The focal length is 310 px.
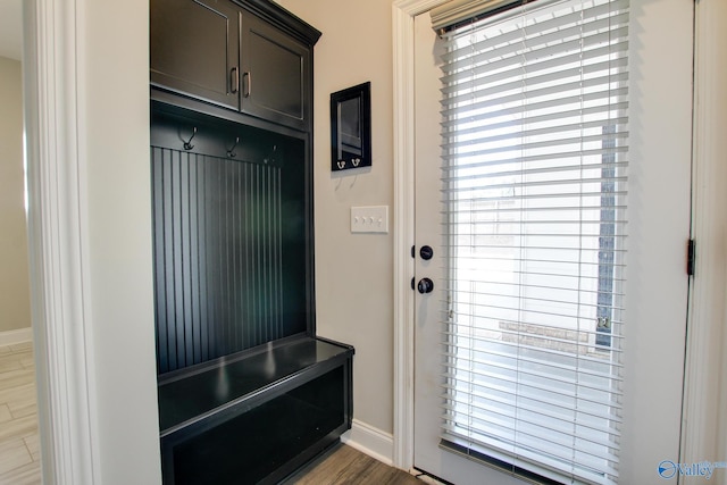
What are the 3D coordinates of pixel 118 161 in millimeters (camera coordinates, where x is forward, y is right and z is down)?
(751, -590, -194)

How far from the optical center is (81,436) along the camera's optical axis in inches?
27.8

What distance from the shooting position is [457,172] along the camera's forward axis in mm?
1296

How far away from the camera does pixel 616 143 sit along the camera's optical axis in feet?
3.27

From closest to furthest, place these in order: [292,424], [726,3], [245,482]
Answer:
[726,3], [245,482], [292,424]

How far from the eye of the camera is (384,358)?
1.54m

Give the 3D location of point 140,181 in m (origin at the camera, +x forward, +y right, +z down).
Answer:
(0.79, -0.56, -0.15)

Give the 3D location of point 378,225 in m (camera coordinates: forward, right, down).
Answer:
(1.52, 0.07, -0.08)

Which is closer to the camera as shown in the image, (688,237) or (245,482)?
(688,237)

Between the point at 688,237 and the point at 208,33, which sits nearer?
the point at 688,237

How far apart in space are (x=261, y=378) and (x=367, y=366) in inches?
21.0

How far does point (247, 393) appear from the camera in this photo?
3.95 feet

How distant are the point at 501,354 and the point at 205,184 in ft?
4.91

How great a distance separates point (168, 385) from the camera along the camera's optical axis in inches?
50.4

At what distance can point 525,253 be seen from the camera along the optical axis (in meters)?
1.15

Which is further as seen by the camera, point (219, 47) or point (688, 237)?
point (219, 47)

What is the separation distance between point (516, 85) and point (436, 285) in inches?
32.7

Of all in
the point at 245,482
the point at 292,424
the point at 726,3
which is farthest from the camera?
the point at 292,424

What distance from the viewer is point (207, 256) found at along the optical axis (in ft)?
4.94

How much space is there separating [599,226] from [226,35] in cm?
163

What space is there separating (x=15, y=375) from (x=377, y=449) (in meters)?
2.93

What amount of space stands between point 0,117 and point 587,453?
499 cm

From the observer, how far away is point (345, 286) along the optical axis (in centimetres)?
167
